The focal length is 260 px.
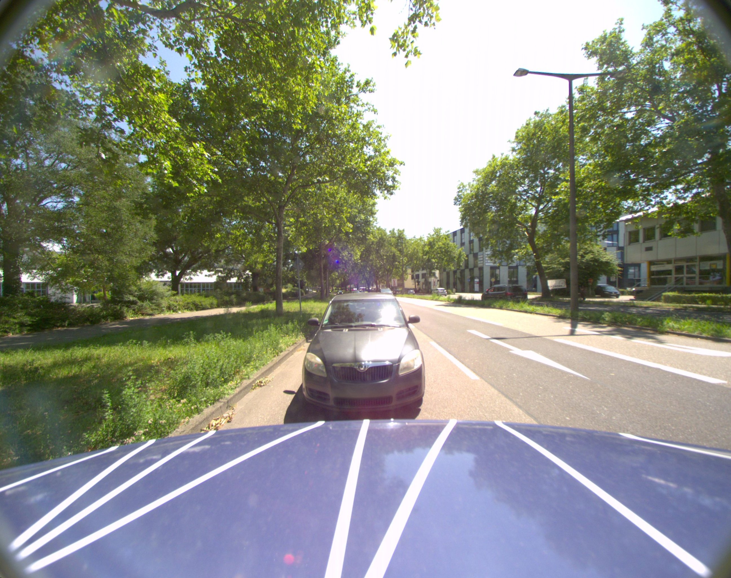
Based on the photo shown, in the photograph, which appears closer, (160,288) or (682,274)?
(160,288)

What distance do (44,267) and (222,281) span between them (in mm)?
24892

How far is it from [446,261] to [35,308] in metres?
59.5

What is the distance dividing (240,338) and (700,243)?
35780mm

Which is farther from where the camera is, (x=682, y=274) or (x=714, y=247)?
(x=682, y=274)

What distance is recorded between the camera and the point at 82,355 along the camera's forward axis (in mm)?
5939

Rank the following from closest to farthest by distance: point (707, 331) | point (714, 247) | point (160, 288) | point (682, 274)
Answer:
point (707, 331) < point (160, 288) < point (714, 247) < point (682, 274)

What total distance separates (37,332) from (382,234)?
45812 millimetres

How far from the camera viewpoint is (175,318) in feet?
48.4

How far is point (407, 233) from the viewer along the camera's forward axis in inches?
2240

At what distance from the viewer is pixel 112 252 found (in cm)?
1220

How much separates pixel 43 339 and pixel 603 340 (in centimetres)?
1796

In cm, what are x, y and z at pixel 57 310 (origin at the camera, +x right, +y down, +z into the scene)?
(-1292, 78, 1070)

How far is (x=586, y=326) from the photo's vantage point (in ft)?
33.3

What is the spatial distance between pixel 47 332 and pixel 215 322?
5.50m

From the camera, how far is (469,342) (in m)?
7.83

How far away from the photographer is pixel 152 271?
27896 millimetres

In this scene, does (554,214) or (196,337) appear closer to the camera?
(196,337)

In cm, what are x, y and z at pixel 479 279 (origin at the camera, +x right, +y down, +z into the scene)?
(2825, -315, 6423)

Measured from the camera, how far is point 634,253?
2749 cm

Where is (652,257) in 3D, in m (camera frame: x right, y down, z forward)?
(28.74, -3.44, 25.81)

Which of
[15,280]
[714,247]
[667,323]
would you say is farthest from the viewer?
[714,247]

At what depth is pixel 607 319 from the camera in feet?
31.6
